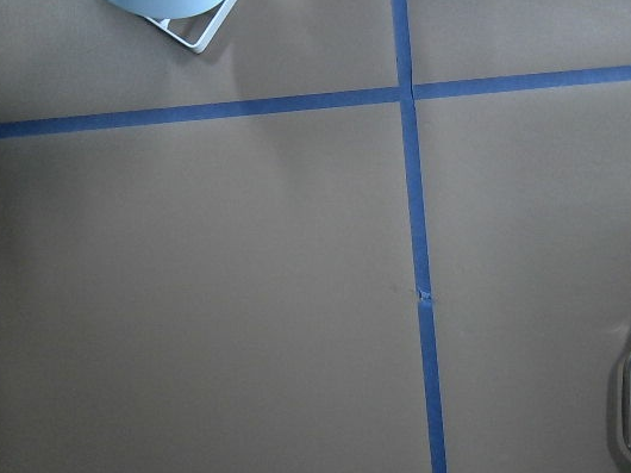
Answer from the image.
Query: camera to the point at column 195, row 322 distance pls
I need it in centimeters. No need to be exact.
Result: 37cm
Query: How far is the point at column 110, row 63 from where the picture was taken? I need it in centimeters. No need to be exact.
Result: 36cm
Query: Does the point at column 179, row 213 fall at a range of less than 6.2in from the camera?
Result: no
